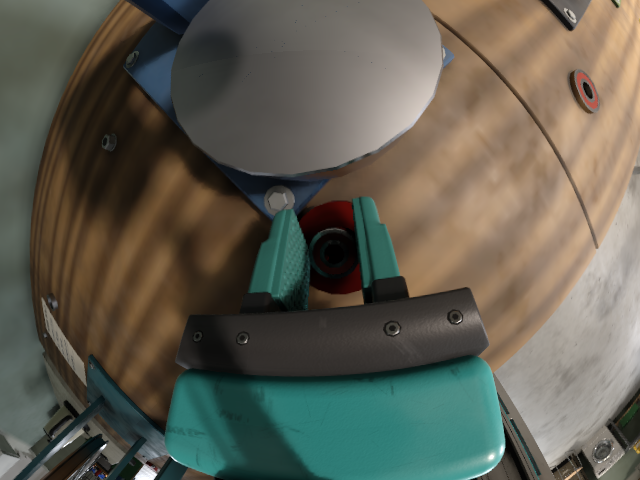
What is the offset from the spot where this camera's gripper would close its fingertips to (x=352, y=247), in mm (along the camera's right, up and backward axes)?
(13, -9, -5)

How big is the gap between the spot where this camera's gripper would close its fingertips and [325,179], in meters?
0.036

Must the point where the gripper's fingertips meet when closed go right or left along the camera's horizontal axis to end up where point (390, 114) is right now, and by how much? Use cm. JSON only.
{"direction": "right", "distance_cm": 2.5}

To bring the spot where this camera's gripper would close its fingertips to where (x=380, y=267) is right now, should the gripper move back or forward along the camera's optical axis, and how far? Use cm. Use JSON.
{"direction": "back", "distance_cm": 5.0}

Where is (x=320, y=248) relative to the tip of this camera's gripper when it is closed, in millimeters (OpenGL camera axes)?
(-5, -10, -8)

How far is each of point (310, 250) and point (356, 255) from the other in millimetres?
27

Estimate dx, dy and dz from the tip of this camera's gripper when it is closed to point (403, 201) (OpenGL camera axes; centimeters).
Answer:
(5.1, 2.1, -2.3)

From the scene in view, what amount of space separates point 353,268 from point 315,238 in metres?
0.028

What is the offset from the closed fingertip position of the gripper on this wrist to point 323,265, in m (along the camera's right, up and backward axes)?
(-0.003, -0.020, -0.009)

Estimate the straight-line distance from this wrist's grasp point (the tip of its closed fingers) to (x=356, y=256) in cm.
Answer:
2.2

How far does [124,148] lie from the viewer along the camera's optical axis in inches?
6.94

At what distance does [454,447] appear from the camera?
0.106ft

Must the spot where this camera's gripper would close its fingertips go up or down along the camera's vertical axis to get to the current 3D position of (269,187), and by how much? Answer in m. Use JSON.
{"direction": "up", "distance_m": 0.029}

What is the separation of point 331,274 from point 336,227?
0.099 feet

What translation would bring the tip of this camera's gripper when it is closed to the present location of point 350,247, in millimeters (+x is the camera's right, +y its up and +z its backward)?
(12, -9, -5)

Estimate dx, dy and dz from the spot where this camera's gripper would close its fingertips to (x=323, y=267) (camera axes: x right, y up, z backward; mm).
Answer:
(-3, -21, -10)

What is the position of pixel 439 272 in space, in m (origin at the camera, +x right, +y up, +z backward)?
(0.087, -0.024, -0.160)

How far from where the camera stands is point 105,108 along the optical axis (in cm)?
17.1

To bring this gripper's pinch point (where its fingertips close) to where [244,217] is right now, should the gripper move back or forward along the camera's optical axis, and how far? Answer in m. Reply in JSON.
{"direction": "forward", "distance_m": 0.040}

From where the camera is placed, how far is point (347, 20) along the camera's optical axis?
0.271ft
